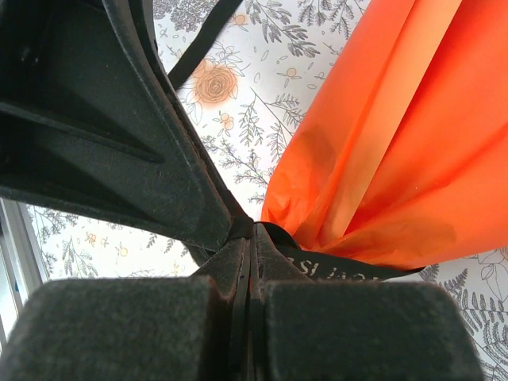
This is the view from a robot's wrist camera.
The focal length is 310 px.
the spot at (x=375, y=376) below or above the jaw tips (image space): Below
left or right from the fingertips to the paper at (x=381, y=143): Right
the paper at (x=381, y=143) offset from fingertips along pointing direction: 7.4 centimeters
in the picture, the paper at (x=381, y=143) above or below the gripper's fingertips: Above
